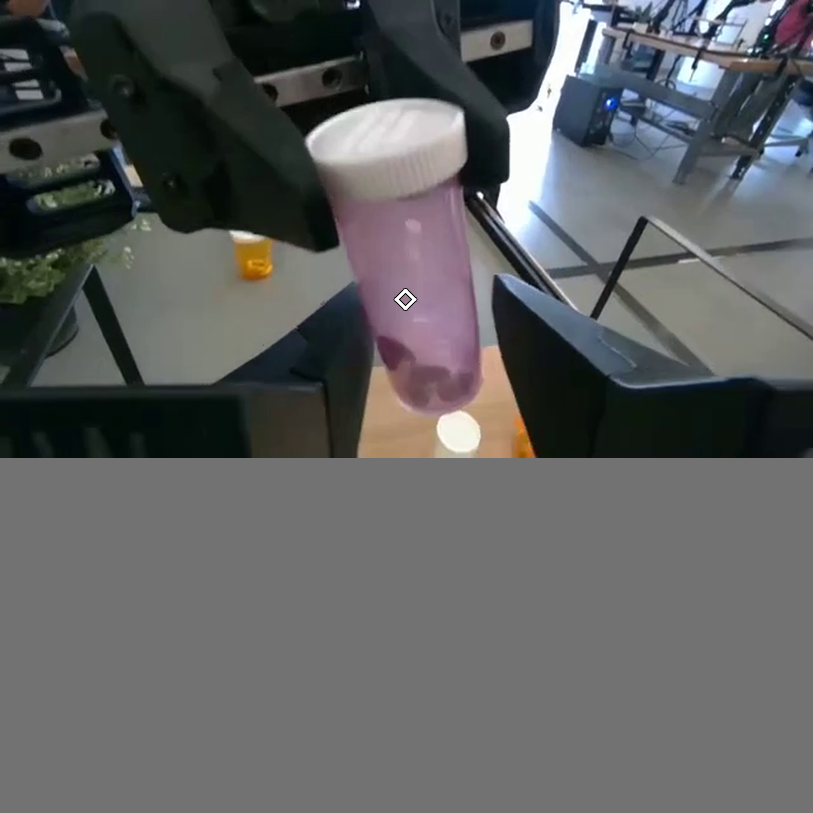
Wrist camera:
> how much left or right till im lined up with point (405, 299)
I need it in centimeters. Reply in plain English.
Compared with the fingertips, point (405, 299) sits off to the side by 1.0 cm to the left.
